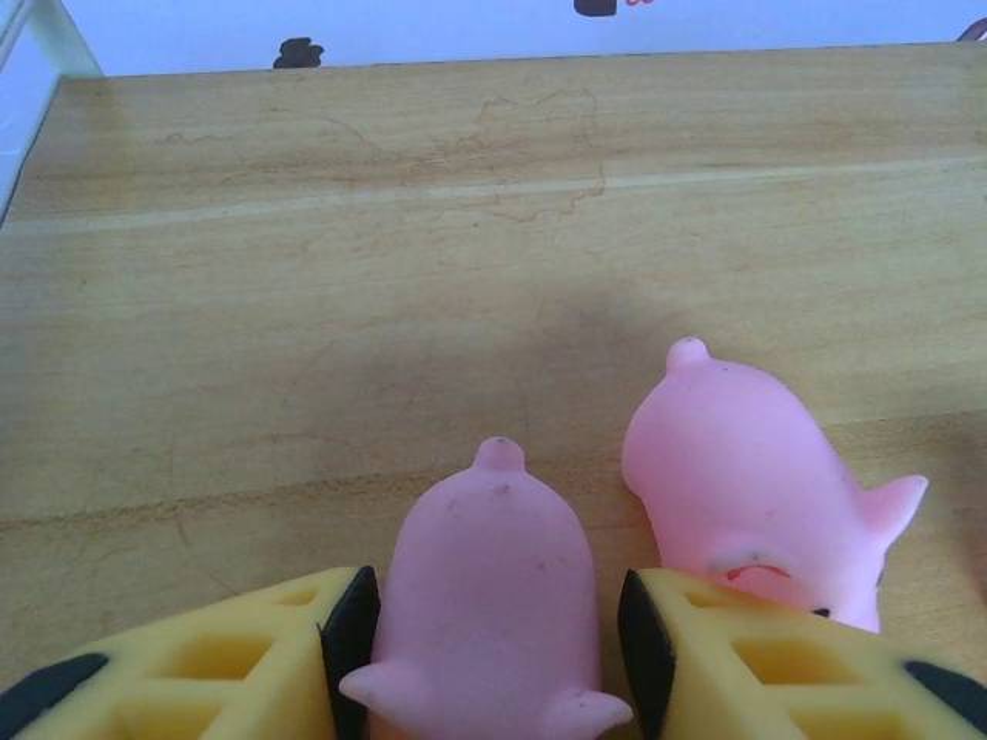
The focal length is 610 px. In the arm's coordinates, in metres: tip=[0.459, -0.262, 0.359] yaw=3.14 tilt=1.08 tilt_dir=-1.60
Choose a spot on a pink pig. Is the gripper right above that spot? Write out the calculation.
Pink pig: pixel (491, 602)
Spot straight below the gripper: (500, 558)
Offset right in the image ≈ -0.002 m
Offset up in the image ≈ -0.010 m
Image right, in the arm's axes = (cos(yaw), sin(yaw)) = (cos(3.14), sin(3.14)) = (-1.000, 0.002)
Image up, in the arm's axes = (-sin(yaw), cos(yaw)) = (-0.002, -1.000)
Move = offset right × image right + offset up × image up = -0.002 × (-1.000, 0.002) + (-0.010) × (-0.002, -1.000) = (0.002, 0.010) m
New position = tip + move = (0.459, -0.262) + (0.002, 0.010) = (0.461, -0.252) m
Distance to move = √(0.002² + 0.010²) = 0.010 m
Lined up (within 0.02 m)? 0.010 < 0.02, so yes
